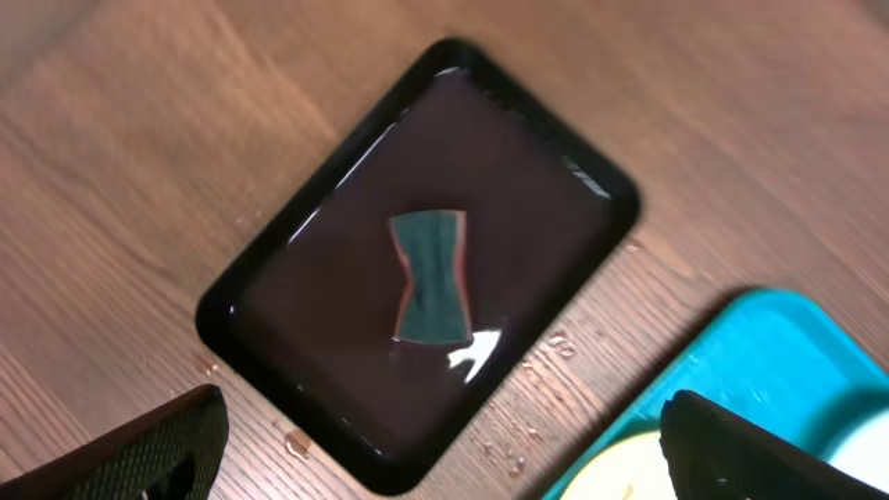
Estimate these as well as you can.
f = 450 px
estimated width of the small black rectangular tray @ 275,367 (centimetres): 27.5
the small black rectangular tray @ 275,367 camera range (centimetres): 32.4
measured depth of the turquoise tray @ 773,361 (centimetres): 33.8
